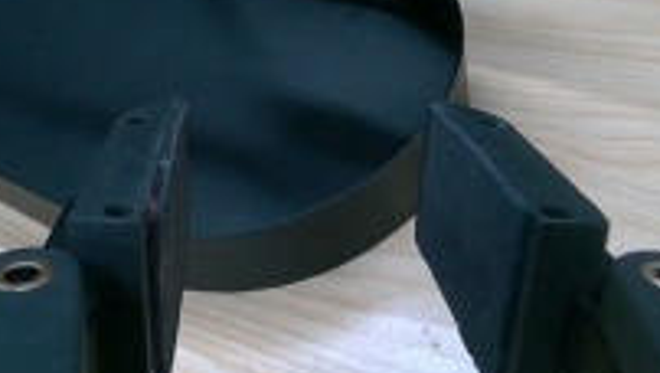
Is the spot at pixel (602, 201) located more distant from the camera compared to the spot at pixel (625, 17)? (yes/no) No.
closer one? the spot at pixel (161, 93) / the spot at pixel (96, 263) The spot at pixel (96, 263).
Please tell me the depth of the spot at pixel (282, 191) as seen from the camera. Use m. Roughly 0.236m.
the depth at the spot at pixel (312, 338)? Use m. Roughly 0.204m.
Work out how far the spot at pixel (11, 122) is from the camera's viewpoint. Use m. Roughly 0.286m.
